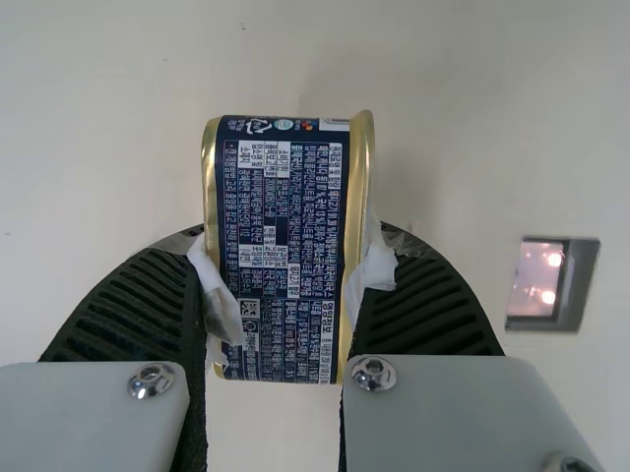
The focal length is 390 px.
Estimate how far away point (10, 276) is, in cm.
19.2
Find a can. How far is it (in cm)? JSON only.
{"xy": [287, 179], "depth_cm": 10.0}
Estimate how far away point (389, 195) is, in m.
0.202
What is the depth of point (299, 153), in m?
0.098
